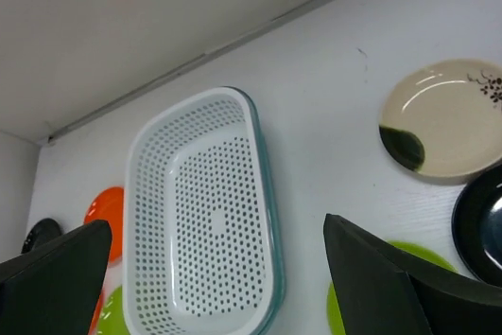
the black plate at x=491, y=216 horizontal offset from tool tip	Right: 27.7 centimeters
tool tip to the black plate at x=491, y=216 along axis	13.3 centimeters
